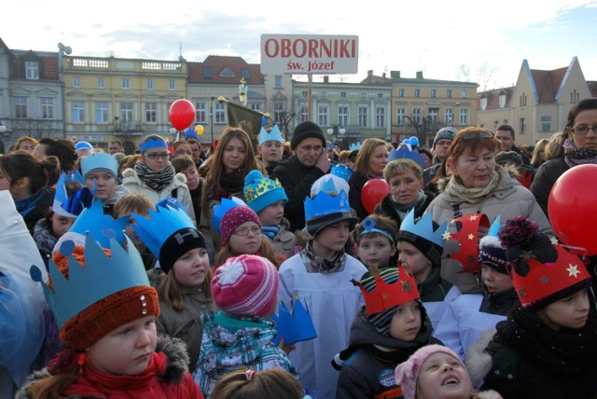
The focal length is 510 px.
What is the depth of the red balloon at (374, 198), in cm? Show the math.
Opposite edges: (385, 180), (362, 207)
Real size ≈ 35.8 cm
Size in the image = √((385 - 362)² + (207 - 180)²) = 35 px
Distance = focal length × real size / size in the image = 510 × 35.8 / 35 = 521.7 cm
